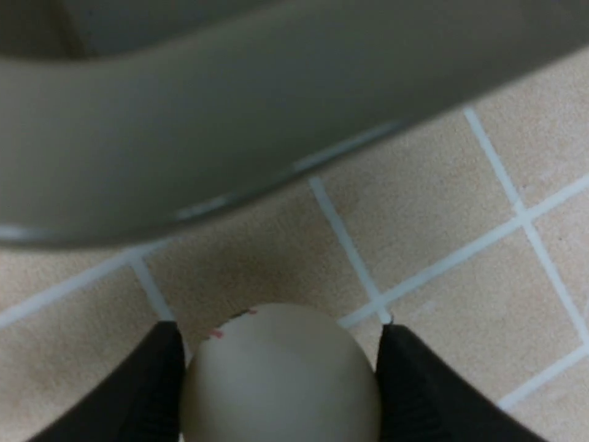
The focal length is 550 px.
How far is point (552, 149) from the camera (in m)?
0.156
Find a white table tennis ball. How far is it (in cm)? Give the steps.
Position in the image: (281, 387)
Edge pixels: (187, 372), (373, 372)
Apparent size = 373 - 187 = 186 px
Actual size ~ 3.6 cm
Distance = focal length * actual size / apparent size = 550 * 3.6 / 186 = 10.6 cm
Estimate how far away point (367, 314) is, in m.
0.140
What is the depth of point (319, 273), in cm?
13.8
